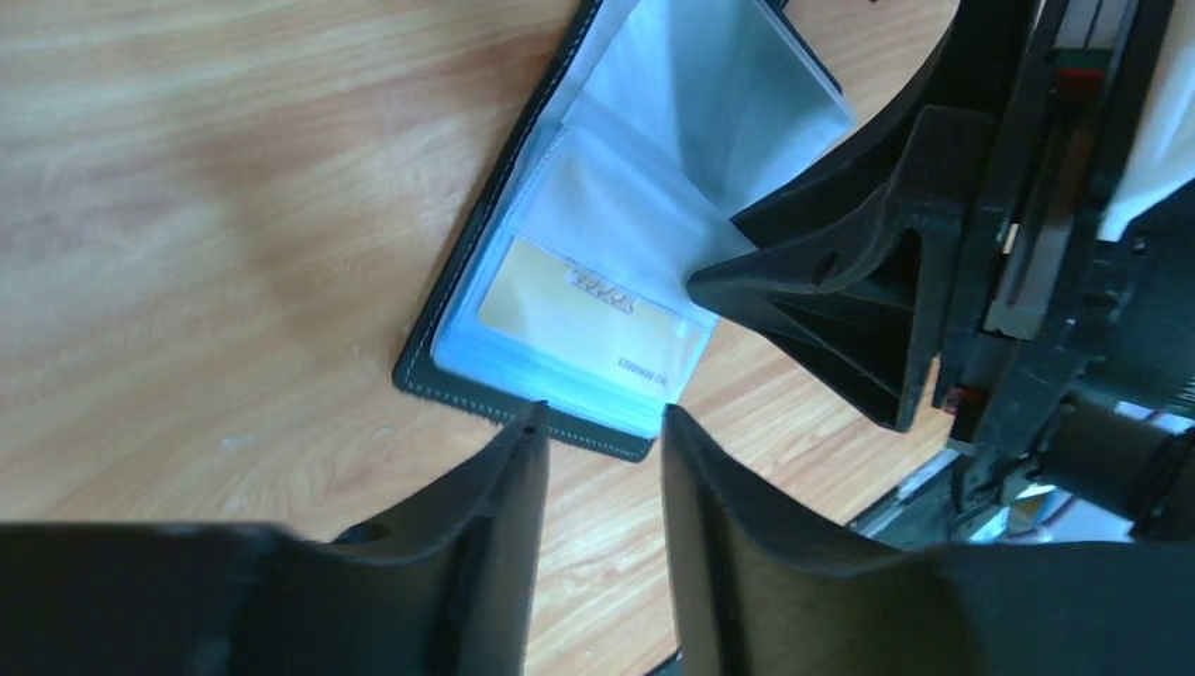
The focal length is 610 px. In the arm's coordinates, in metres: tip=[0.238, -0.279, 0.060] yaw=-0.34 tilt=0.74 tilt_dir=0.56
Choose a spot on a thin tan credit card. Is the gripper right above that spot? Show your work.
Thin tan credit card: at (554, 303)
Where the gripper would land: (532, 361)
Error right in the image ≈ 0.008 m
Error up in the image ≈ 0.017 m
Image right, in the arm's axes = (cos(yaw), sin(yaw)) = (cos(-0.34), sin(-0.34)) = (0.943, -0.333)
Image up, in the arm's axes = (-sin(yaw), cos(yaw)) = (0.333, 0.943)
Move = error right × image right + error up × image up = 0.008 × (0.943, -0.333) + 0.017 × (0.333, 0.943) = (0.013, 0.013) m
Target = tip + move = (0.238, -0.279) + (0.013, 0.013) = (0.251, -0.266) m
Distance to move = √(0.013² + 0.013²) = 0.018 m
Lined up (within 0.02 m)? 0.018 < 0.02, so yes
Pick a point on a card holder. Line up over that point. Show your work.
Card holder: at (686, 109)
Where the gripper would land: (532, 361)
Error right in the image ≈ 0.051 m
Error up in the image ≈ 0.073 m
Image right, in the arm's axes = (cos(yaw), sin(yaw)) = (cos(-0.34), sin(-0.34)) = (0.943, -0.333)
Image up, in the arm's axes = (-sin(yaw), cos(yaw)) = (0.333, 0.943)
Move = error right × image right + error up × image up = 0.051 × (0.943, -0.333) + 0.073 × (0.333, 0.943) = (0.072, 0.052) m
Target = tip + move = (0.238, -0.279) + (0.072, 0.052) = (0.310, -0.227) m
Distance to move = √(0.072² + 0.052²) = 0.089 m
Already lined up (within 0.02 m)? 0.089 ≥ 0.02, so no
